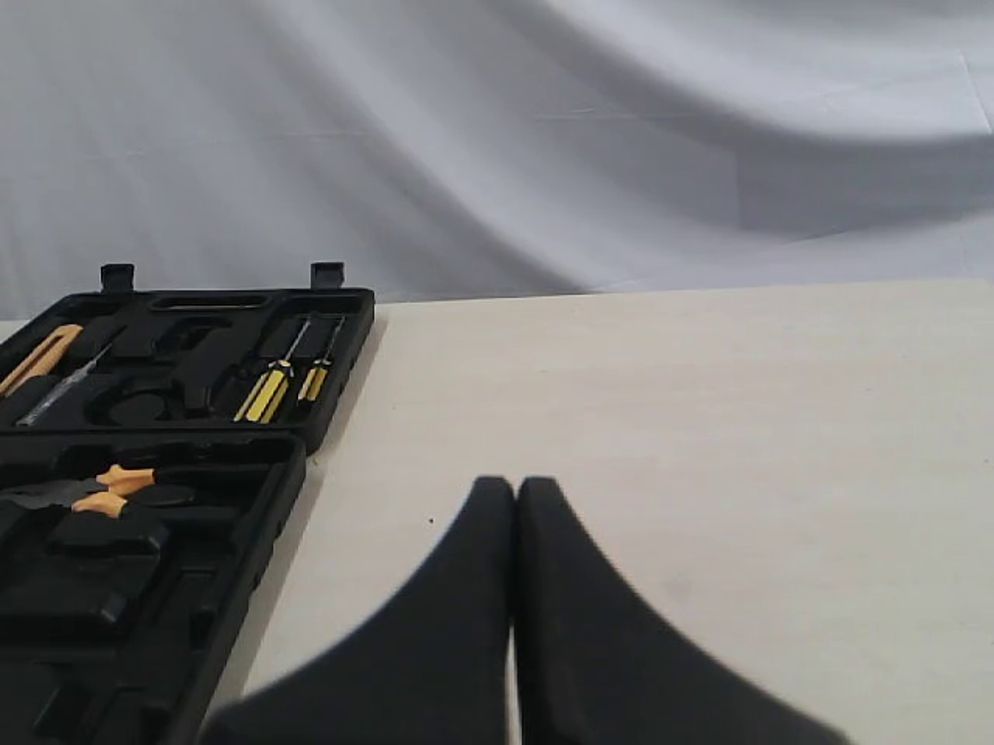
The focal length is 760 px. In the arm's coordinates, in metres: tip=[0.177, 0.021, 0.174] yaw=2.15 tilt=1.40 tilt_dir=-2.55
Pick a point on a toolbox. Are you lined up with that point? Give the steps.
Toolbox: pixel (156, 466)
Going straight down, the gripper lands: below the image
Offset right in the image ≈ -0.217 m
Offset up in the image ≈ 0.278 m
Image right, in the arm's axes = (cos(yaw), sin(yaw)) = (cos(2.15), sin(2.15)) = (-0.547, 0.837)
Image up, in the arm's axes = (-sin(yaw), cos(yaw)) = (-0.837, -0.547)
Move = offset right * image right + offset up * image up = -0.217 * (-0.547, 0.837) + 0.278 * (-0.837, -0.547) = (-0.114, -0.334) m
Target = tip + move = (0.177, 0.021) + (-0.114, -0.334) = (0.063, -0.313) m
Distance to move = sqrt((-0.114)^2 + (-0.334)^2) = 0.353 m
Lined up (within 0.02 m)? 0.353 >= 0.02, so no
